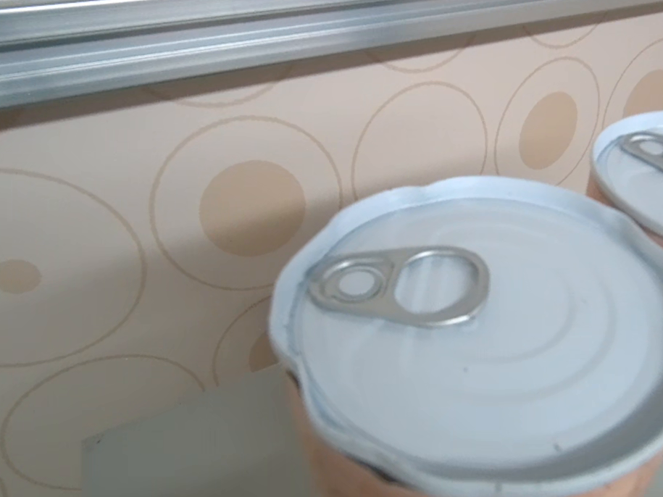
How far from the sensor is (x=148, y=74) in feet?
0.750

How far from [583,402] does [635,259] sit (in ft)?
0.124

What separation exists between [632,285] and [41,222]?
0.271 m

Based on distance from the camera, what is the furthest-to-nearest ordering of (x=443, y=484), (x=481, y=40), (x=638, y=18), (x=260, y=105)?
1. (x=638, y=18)
2. (x=481, y=40)
3. (x=260, y=105)
4. (x=443, y=484)

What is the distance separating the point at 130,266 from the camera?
0.996ft

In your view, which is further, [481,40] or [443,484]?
[481,40]

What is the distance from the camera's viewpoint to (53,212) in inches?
10.93

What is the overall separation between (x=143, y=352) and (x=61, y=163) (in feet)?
0.376

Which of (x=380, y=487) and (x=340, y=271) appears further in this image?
(x=340, y=271)

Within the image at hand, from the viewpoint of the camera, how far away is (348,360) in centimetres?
7.6

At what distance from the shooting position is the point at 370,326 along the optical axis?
3.20 inches

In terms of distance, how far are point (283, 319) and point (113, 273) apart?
0.241 m

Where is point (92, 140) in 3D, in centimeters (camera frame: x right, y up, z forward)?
(-10.3, 4.5, 26.7)

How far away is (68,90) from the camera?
0.730ft

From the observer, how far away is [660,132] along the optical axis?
126 millimetres

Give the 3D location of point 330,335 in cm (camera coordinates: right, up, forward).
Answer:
(0.0, -1.3, 8.1)

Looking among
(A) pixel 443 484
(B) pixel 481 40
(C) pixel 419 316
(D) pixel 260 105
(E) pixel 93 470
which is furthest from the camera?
(B) pixel 481 40

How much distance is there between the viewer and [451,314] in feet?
0.262

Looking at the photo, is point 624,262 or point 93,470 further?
point 93,470

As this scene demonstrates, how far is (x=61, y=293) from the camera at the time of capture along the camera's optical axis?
0.298 meters

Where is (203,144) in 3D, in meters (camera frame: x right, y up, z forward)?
(-0.060, 0.049, 0.284)

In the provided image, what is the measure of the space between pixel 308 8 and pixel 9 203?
0.157 meters

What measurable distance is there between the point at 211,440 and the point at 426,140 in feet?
0.772
